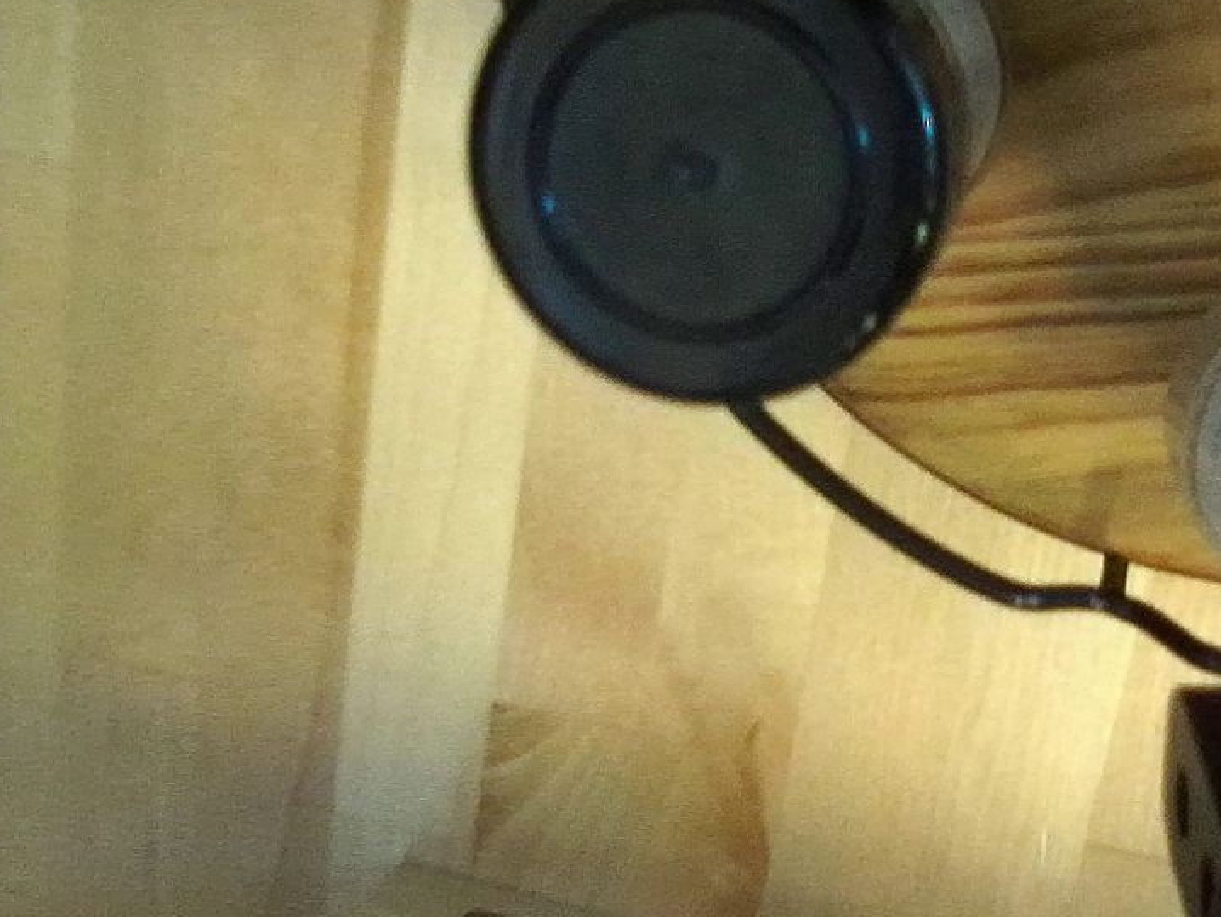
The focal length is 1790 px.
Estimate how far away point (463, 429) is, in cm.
31.5
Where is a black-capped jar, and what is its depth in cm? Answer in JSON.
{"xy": [740, 84], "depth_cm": 15.6}
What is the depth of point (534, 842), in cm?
34.1
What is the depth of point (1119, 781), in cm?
32.2
